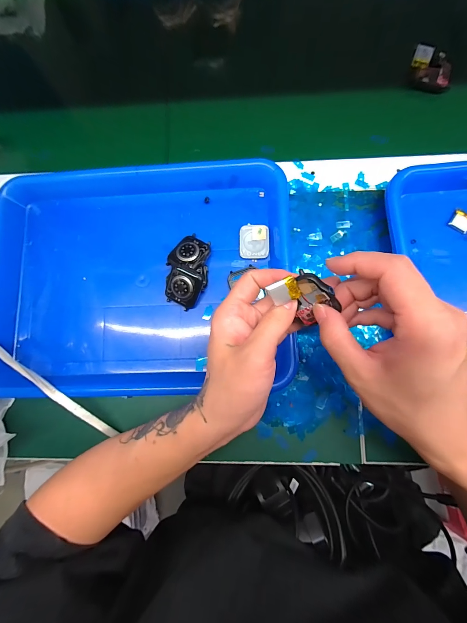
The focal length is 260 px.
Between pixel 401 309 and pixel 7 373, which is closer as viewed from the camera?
pixel 401 309

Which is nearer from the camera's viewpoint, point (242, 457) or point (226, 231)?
point (242, 457)

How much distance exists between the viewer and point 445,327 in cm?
14.1

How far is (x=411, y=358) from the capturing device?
148 mm

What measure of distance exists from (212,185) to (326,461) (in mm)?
326

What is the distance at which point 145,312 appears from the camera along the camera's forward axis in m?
0.300

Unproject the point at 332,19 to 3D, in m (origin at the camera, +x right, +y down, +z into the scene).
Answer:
(0.269, -0.795, 0.717)

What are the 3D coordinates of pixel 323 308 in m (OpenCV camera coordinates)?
(0.066, -0.003, 0.195)

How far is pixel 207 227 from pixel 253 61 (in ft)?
2.668

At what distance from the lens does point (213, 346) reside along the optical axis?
19.9cm

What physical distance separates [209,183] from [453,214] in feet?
0.890

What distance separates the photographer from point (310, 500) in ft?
1.124

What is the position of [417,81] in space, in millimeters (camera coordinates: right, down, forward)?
(227, -284, 325)

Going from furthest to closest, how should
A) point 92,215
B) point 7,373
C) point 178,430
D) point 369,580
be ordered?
point 92,215, point 7,373, point 369,580, point 178,430

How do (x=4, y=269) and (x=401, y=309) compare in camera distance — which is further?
(x=4, y=269)

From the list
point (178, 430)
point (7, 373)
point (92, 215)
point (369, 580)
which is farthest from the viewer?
point (92, 215)

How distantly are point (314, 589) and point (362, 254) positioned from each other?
0.304m

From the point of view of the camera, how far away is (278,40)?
0.758 meters

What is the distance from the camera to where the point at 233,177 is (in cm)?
29.9

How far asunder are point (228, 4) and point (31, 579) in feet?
3.308

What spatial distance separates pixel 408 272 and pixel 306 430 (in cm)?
19.7

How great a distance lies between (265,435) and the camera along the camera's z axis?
279mm

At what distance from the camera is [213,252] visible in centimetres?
30.5
